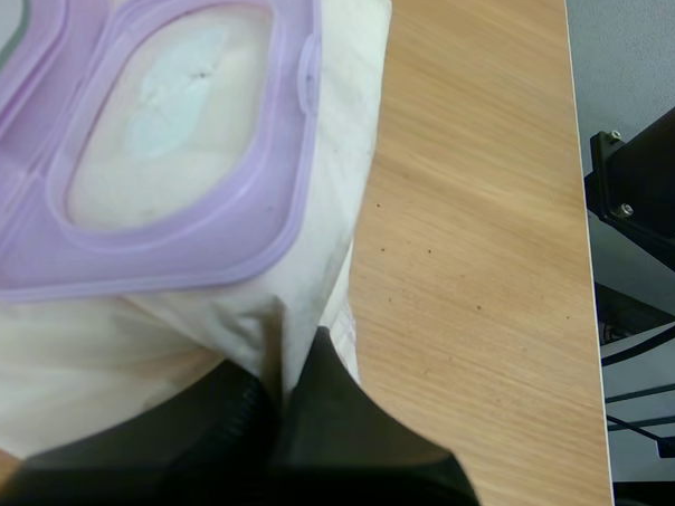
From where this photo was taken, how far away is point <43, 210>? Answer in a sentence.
In camera coordinates, point <43, 210> has a depth of 15.2 centimetres.

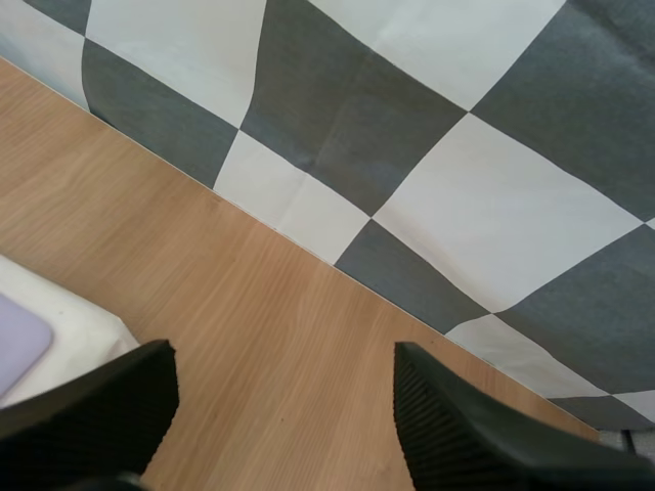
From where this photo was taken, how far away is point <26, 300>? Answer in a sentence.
In camera coordinates, point <26, 300> has a depth of 24.5 centimetres.

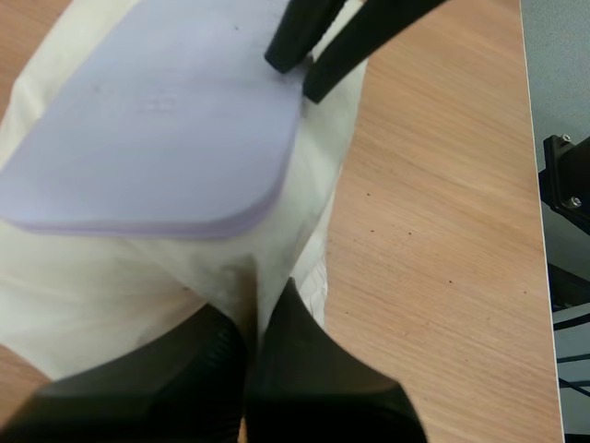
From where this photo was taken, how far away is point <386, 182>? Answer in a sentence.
In camera coordinates, point <386, 182> has a depth of 21.6 centimetres.

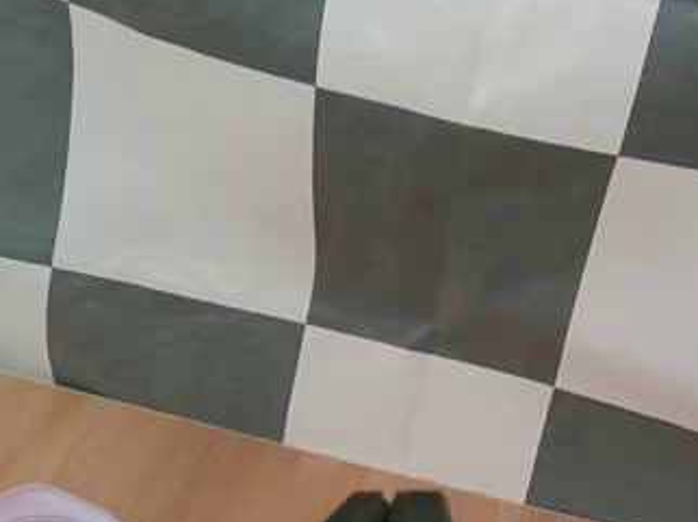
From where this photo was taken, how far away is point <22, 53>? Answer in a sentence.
In camera coordinates, point <22, 53> has a depth of 50.4 centimetres.

